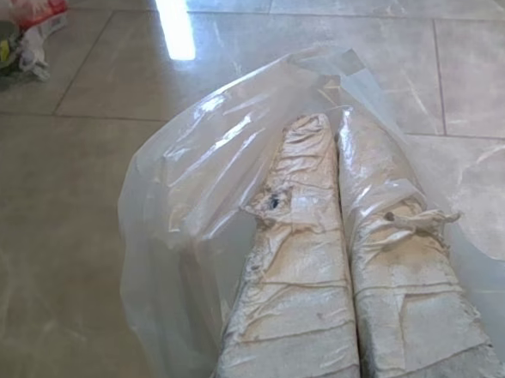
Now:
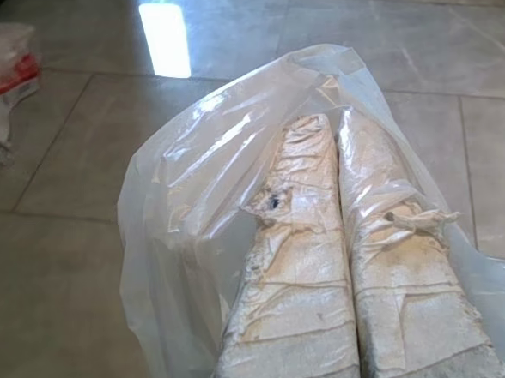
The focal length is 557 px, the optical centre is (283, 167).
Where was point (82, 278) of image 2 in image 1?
[115, 159]
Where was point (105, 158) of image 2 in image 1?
[129, 73]
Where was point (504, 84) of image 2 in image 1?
[472, 10]
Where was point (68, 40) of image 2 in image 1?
out of view
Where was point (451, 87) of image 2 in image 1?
[426, 13]
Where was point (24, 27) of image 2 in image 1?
out of view
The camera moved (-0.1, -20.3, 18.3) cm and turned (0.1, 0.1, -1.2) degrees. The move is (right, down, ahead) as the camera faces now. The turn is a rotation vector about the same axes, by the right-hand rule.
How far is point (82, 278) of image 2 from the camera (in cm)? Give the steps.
In image 1: (115, 159)
Lens distortion: small
Corrected for the turn = (115, 159) rotated by (-0.1, -0.1, 1.2) degrees = (114, 156)
Shift in y = 156 − 278 = -122 px
Pixels from centre = 156 − 167 = -11 px
Depth = (focal length × move down − pixels from centre × move ahead) ÷ shift = (557 × (-20.3) − (-11) × 18.3) ÷ (-122) = (-11307.1 − (-201.3)) ÷ (-122) = -11105.8 ÷ (-122) = 91.0 cm
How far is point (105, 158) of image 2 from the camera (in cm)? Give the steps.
In image 1: (129, 73)
Lens distortion: small
Corrected for the turn = (129, 73) rotated by (-0.1, -0.1, 1.2) degrees = (130, 71)
Shift in y = 71 − 158 = -87 px
Pixels from centre = 71 − 167 = -96 px
Depth = (focal length × move down − pixels from centre × move ahead) ÷ shift = (557 × (-20.3) − (-96) × 18.3) ÷ (-87) = (-11307.1 − (-1756.8)) ÷ (-87) = -9550.3 ÷ (-87) = 109.8 cm
